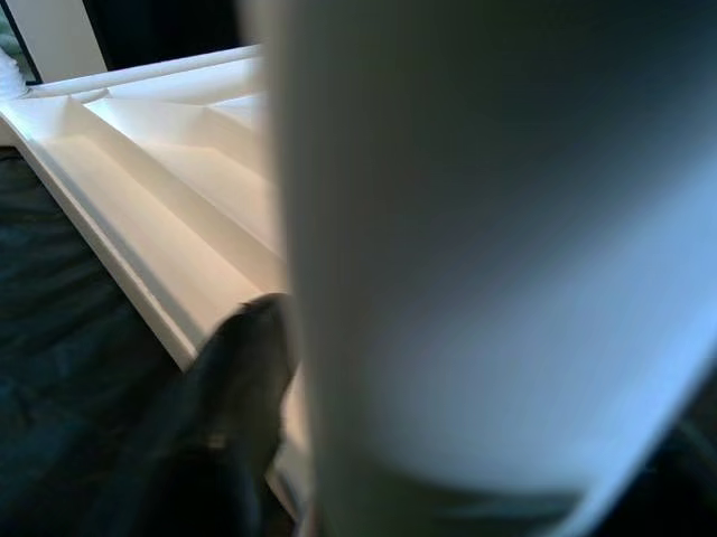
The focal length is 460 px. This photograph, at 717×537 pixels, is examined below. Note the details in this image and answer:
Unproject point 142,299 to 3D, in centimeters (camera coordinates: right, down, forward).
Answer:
(-8.2, 1.4, 17.1)

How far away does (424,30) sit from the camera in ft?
0.182

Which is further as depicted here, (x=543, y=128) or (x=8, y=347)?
(x=8, y=347)

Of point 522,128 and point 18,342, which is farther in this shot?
point 18,342

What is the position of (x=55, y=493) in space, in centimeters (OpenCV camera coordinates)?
(-7.8, 6.0, 11.5)

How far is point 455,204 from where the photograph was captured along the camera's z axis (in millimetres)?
61

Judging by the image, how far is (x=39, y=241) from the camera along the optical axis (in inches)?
8.69

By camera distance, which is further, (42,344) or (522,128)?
(42,344)

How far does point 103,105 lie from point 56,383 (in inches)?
10.07

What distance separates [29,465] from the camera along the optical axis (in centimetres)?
12.4

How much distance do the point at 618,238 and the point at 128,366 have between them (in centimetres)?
15.2

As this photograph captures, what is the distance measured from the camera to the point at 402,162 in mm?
62

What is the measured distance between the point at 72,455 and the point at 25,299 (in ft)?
0.289

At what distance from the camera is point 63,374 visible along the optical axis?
0.152 metres

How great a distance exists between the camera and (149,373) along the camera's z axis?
0.153 meters

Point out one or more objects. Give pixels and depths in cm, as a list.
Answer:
- leg (482, 245): 6.1 cm

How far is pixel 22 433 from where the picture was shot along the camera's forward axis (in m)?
0.132
